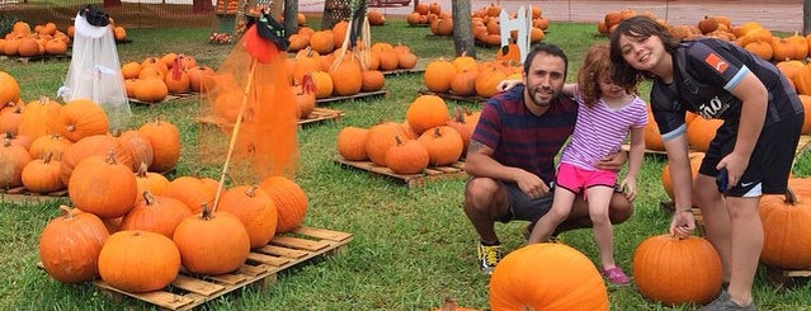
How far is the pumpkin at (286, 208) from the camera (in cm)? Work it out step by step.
Edges: (274, 176), (295, 230)
Real size ≈ 30.4 cm
Apparent size = √((295 - 274)² + (230 - 176)²) = 58 px
Focal length ≈ 830 px
Depth = focal length · real size / apparent size = 830 · 30.4 / 58 = 435.0 cm
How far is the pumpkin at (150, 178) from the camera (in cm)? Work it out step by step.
Edges: (135, 173), (163, 190)
Real size ≈ 17.3 cm
Apparent size = √((163 - 135)² + (190 - 173)²) = 33 px
Depth = focal length · real size / apparent size = 830 · 17.3 / 33 = 435.1 cm
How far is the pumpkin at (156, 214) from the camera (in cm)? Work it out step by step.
Edges: (121, 229), (192, 212)
Real size ≈ 34.3 cm
Apparent size = √((192 - 121)² + (229 - 212)²) = 73 px
Depth = focal length · real size / apparent size = 830 · 34.3 / 73 = 390.0 cm
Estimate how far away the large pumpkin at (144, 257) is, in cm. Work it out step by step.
Edges: (97, 261), (181, 261)
Real size ≈ 35.8 cm
Apparent size = 181 - 97 = 84 px
Depth = focal length · real size / apparent size = 830 · 35.8 / 84 = 353.7 cm
